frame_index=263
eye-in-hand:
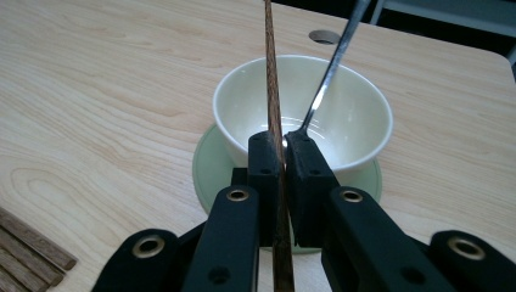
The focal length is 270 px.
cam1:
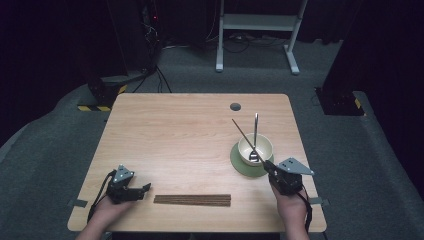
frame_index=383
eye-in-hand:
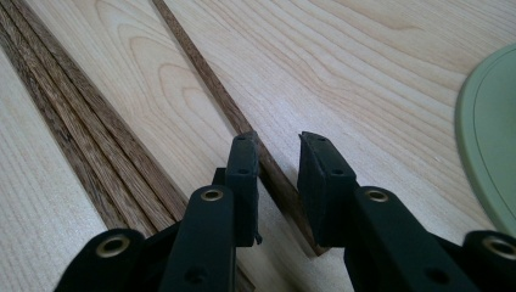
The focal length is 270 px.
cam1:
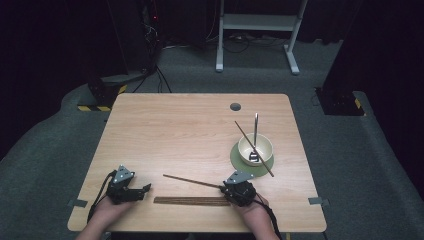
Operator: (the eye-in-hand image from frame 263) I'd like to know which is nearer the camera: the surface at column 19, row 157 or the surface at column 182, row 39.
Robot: The surface at column 19, row 157, I think.
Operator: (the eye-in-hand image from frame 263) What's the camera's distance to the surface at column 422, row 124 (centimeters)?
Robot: The camera is 27.3 centimetres from the surface at column 422, row 124.
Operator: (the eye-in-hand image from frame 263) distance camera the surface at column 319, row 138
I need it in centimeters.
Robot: The depth is 23.9 centimetres.
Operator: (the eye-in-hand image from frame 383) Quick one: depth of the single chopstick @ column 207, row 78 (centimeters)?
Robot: It's roughly 13.7 centimetres from the lens.
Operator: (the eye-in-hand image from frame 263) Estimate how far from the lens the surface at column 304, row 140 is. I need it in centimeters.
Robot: About 10.2 centimetres from the camera.
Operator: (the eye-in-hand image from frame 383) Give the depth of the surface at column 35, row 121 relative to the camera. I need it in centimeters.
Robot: I'd say 12.5 centimetres.
